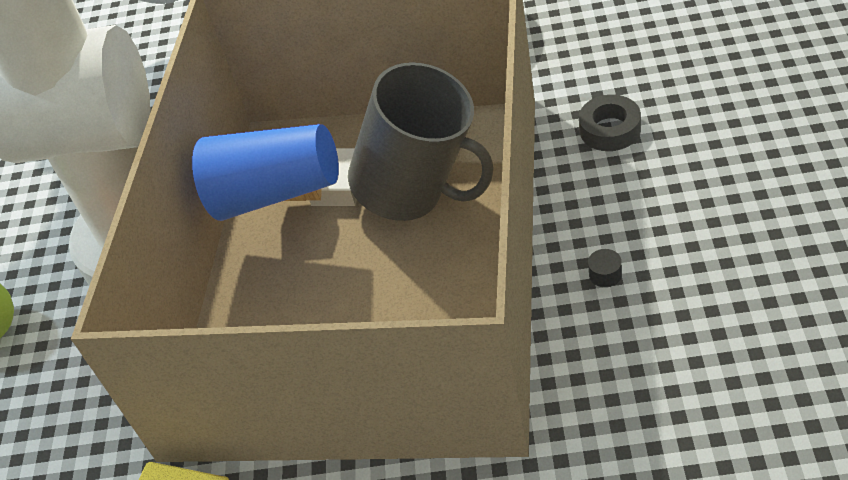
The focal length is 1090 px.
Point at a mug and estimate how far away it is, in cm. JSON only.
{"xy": [404, 160], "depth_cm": 91.7}
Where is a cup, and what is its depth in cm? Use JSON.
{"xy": [262, 168], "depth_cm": 90.8}
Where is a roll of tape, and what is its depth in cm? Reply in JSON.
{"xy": [610, 134], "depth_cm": 100.5}
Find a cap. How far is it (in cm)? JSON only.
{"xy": [605, 267], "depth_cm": 90.6}
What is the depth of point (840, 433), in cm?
79.2
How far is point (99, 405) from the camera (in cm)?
92.2
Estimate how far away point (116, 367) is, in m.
0.772
